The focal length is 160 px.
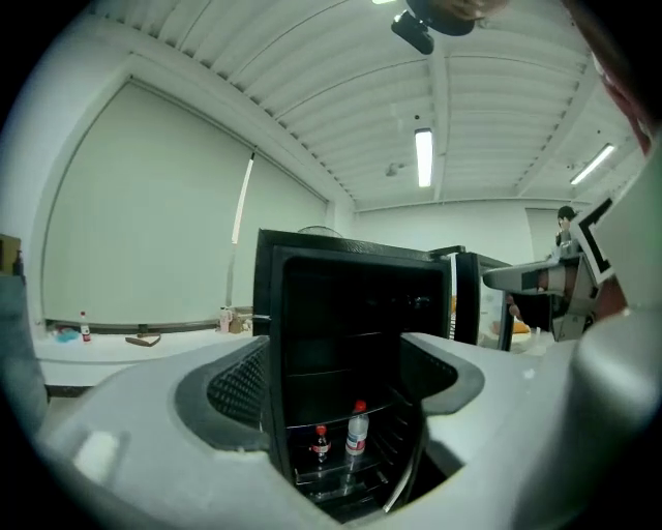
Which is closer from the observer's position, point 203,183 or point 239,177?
point 203,183

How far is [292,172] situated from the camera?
2127mm

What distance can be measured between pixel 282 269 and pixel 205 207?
63.14 inches

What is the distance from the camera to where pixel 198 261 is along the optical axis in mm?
1172

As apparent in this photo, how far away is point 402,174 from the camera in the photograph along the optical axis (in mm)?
2369

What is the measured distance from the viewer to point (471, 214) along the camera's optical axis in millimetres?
2436

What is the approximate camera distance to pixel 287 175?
2067mm

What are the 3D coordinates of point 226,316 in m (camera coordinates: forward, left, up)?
(1.292, 1.023, -0.521)

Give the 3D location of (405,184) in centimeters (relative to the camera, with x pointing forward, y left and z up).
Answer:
(264.7, -140.7, 148.4)

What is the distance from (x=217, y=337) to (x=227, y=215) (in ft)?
3.977

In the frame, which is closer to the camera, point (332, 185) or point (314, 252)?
point (314, 252)

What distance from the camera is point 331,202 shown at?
9.566ft

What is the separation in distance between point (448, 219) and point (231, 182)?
3630mm

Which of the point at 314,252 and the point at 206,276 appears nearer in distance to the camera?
the point at 314,252

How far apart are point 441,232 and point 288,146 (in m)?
3.045

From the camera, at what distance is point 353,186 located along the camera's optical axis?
2.913m

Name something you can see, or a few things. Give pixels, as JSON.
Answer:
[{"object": "shelf", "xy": [322, 470]}, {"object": "dark bottle", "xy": [320, 441]}, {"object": "pale bottle", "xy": [357, 431]}]

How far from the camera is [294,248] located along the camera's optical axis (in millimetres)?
193
